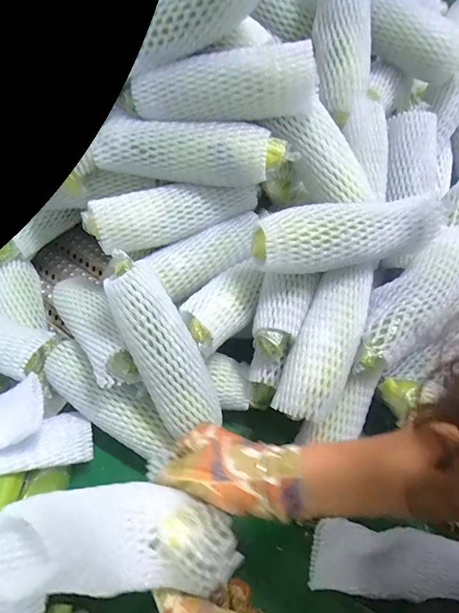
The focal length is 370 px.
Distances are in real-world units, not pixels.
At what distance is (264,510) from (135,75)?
46.6 centimetres

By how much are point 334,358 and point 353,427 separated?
10.6 centimetres

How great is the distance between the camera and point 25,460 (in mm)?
421

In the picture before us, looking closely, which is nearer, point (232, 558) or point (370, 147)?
point (232, 558)

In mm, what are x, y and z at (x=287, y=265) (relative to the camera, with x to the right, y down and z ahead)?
(61, -43, 395)

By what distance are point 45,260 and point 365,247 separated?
489 mm

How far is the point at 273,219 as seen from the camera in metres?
0.395

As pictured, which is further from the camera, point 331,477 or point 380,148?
point 380,148

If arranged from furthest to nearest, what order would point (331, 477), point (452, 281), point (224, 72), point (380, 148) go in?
1. point (380, 148)
2. point (452, 281)
3. point (224, 72)
4. point (331, 477)

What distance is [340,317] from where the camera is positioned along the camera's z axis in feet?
1.377

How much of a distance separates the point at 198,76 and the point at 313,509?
1.436ft

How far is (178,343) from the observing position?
39.7 centimetres

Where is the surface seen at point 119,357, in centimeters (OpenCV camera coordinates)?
(-12.3, 5.7, 41.7)

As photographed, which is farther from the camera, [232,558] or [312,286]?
[312,286]

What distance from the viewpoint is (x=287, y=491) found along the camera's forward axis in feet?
0.919

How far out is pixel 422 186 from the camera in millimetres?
483

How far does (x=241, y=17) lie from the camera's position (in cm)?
40.7

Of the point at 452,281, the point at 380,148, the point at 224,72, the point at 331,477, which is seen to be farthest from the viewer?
the point at 380,148

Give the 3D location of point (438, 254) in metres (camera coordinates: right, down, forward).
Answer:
(0.255, -0.064, 0.456)

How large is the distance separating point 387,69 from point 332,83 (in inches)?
4.11

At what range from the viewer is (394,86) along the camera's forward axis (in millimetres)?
509

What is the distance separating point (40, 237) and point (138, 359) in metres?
0.282

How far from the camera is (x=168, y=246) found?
1.544 ft
